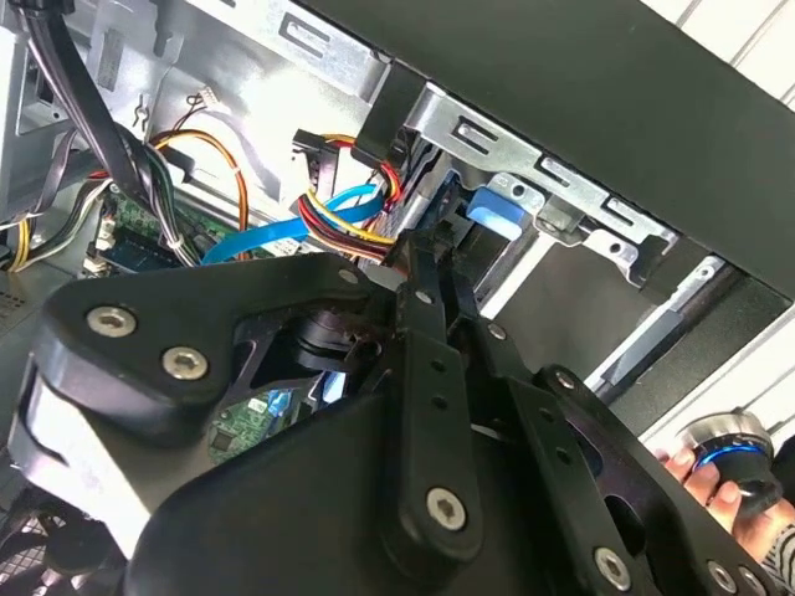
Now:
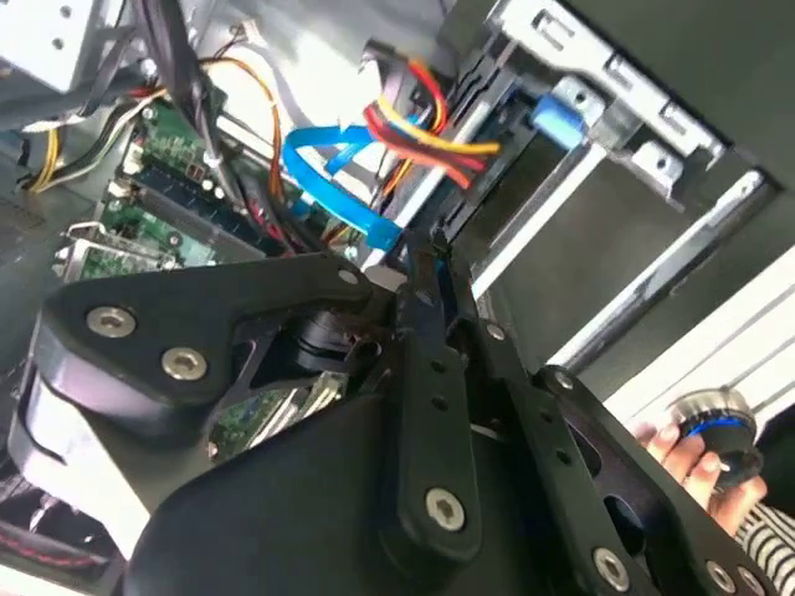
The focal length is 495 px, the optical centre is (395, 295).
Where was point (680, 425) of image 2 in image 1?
[693, 450]
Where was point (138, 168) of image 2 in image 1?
[109, 244]
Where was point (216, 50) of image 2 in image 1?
[175, 122]
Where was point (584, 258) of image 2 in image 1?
[562, 315]
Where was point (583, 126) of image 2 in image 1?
[525, 215]
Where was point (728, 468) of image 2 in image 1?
[749, 494]
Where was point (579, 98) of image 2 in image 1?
[517, 190]
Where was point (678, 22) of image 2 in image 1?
[607, 121]
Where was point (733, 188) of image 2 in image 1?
[693, 272]
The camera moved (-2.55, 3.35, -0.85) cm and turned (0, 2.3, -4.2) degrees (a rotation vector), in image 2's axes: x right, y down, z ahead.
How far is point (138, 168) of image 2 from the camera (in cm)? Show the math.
Match in image 1: (109, 244)
Lens distortion: small
Without the rotation = (109, 244) rotated by (0, -2.3, 4.2) degrees = (87, 221)
Disparity in y = 221 − 168 = 53 px
Pixels from centre = 221 − 295 = -74 px
Depth = (focal length × move down − pixels from centre × move ahead) / disparity = (495 × 3.35 − (-74) × (-0.85)) / 53 = (1658.25 − 62.9) / 53 = 1595.35 / 53 = 30.1 cm
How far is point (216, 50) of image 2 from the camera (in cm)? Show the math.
Match in image 1: (175, 122)
Lens distortion: small
Without the rotation = (175, 122) rotated by (0, -2.3, 4.2) degrees = (164, 102)
Disparity in x = 164 − 216 = -52 px
Pixels from centre = 164 − 395 = -231 px
Depth = (focal length × move right − pixels from centre × move ahead) / disparity = (495 × (-2.55) − (-231) × (-0.85)) / (-52) = (-1262.25 − 196.35) / (-52) = -1458.6 / (-52) = 28.0 cm
